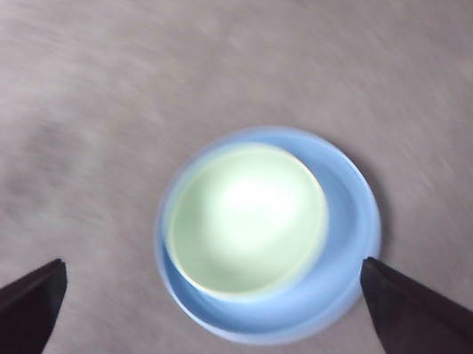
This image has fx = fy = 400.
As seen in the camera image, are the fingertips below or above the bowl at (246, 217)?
The fingertips appear below the bowl at (246, 217) in the camera image.
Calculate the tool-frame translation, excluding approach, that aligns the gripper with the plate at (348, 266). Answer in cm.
Shift 11.5 cm to the right and 12.4 cm down.
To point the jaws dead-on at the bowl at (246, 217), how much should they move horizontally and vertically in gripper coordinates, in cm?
To line the gripper up with the bowl at (246, 217) in its own frame, it should move 3.2 cm to the right and 10.8 cm down.
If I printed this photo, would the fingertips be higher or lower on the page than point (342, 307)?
In the photo, the fingertips appear higher than point (342, 307).
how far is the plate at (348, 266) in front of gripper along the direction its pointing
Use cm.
Roughly 18.6 cm ahead of the tips.
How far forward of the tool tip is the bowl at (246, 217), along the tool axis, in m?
0.244 m forward.
